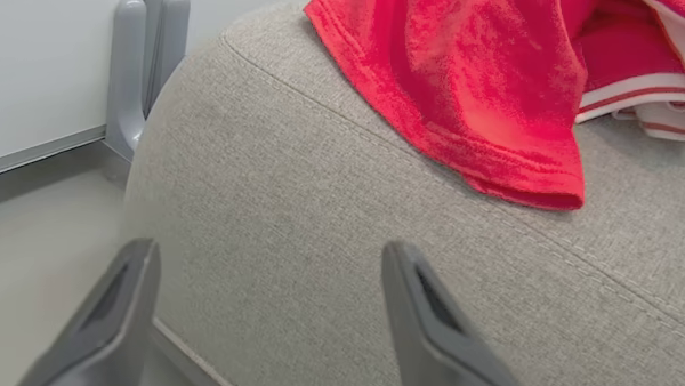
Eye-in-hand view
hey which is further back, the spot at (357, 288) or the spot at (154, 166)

the spot at (154, 166)

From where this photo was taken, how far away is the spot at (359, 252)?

30.0 centimetres

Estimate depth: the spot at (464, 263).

28.3 centimetres

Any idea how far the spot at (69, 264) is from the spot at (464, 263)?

44.5 centimetres

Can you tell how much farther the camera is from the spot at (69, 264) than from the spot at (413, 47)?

24.2 centimetres

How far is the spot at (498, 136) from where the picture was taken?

28.8 centimetres

